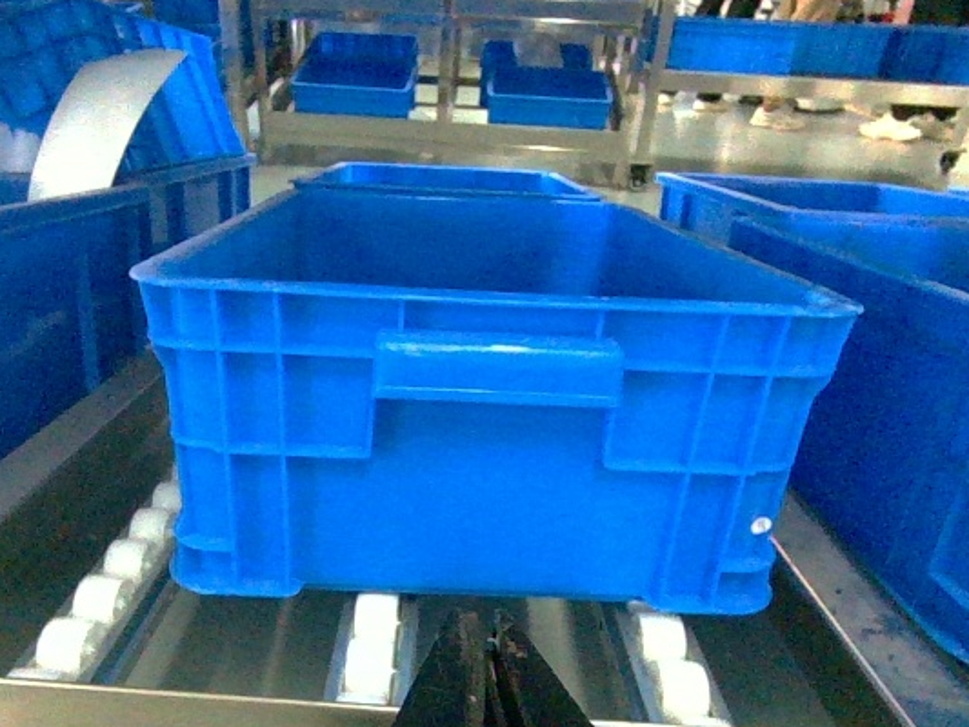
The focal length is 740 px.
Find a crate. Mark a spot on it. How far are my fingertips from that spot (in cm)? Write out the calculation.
Where the fingertips would meet: pixel (484, 610), depth ≈ 10.0 cm
Crate: pixel (499, 428), depth ≈ 33.3 cm
Ahead = object depth − fingertip depth = 33.3 − 10.0 = 23.3 cm
Right of the fingertips ≈ 2.7 cm
Down from the fingertips ≈ -3.0 cm
Distance = √(ahead² + right² + down²) = √(23.3² + 2.7² + (-3.0)²) = 23.6 cm
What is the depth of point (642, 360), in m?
0.316
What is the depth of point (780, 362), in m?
0.318
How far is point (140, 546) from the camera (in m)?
0.421
